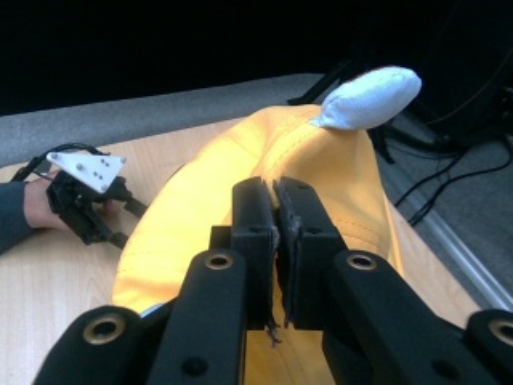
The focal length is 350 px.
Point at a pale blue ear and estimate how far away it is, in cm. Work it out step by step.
Position in the image: (356, 109)
Opposite edges: (317, 126), (417, 76)
Span in pixels = sqrt((417 - 317)**2 + (126 - 76)**2) = 112 px
Actual span ~ 3.4 cm
Depth = focal length * actual span / span in pixels = 350 * 3.4 / 112 = 10.6 cm
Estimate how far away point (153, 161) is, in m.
0.610
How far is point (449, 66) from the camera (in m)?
1.289
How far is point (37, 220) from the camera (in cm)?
44.8
